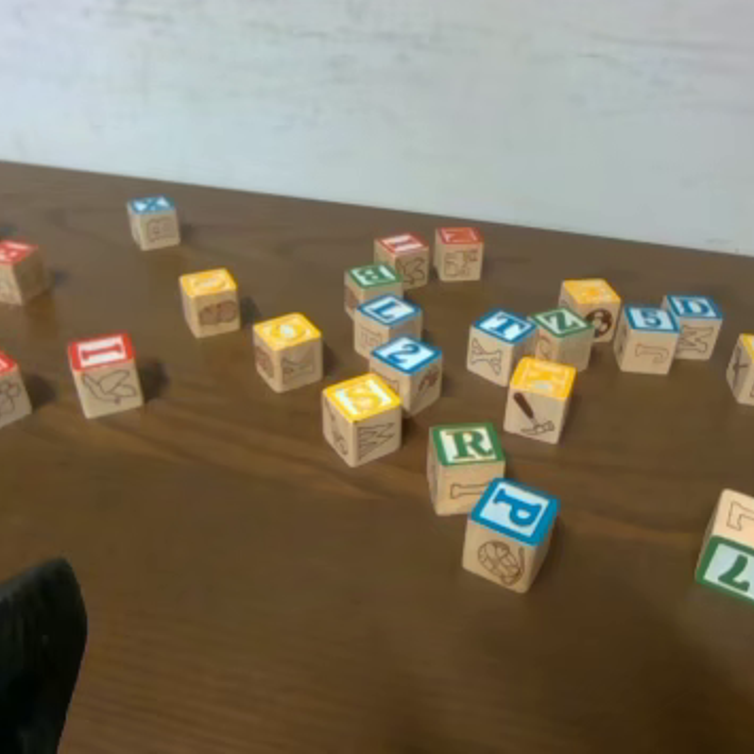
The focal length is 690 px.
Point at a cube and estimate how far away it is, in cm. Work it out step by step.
Location: (510, 521)
Edge pixels: (489, 578), (528, 488)
Apparent size = √((528 - 489)² + (578 - 488)²) = 98 px
Real size ≈ 4.0 cm
Depth = focal length · real size / apparent size = 690 · 4.0 / 98 = 28.2 cm
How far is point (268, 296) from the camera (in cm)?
48.0
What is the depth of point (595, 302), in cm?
43.4
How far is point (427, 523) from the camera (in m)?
0.315
